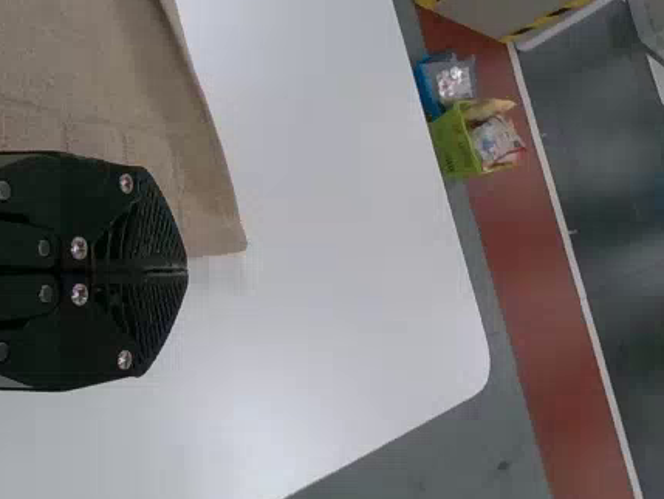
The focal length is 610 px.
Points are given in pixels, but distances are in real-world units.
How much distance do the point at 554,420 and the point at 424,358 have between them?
2.141 meters

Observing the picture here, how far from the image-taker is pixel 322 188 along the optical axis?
0.423m

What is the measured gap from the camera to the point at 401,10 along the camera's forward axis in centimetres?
228.8

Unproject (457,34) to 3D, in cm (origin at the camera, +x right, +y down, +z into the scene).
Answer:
(54.2, -92.6, 261.0)

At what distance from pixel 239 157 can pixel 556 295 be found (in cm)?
254.4

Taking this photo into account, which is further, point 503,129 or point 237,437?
point 503,129

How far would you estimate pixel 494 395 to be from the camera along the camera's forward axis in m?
2.053

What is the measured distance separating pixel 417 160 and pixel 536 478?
194.6cm

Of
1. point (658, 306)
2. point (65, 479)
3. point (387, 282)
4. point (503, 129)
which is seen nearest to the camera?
point (65, 479)

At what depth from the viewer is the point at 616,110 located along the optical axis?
4.369 metres

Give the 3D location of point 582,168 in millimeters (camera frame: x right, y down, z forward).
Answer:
(1455, -475, 3432)

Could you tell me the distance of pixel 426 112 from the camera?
2.167 meters

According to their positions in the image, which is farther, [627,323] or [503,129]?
[627,323]

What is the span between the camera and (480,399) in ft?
6.512

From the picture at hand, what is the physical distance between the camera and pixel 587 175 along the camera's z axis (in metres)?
3.439

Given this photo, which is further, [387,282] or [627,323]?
[627,323]

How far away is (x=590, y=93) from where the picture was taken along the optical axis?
3937 mm

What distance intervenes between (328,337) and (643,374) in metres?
3.443

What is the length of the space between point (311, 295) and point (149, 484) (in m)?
0.150

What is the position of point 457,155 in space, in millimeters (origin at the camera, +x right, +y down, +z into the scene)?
(425, -317, 2042)

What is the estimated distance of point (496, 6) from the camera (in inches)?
100.51

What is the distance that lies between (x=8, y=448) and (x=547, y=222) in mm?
2819

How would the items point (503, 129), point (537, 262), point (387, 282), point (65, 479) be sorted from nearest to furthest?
point (65, 479) → point (387, 282) → point (503, 129) → point (537, 262)
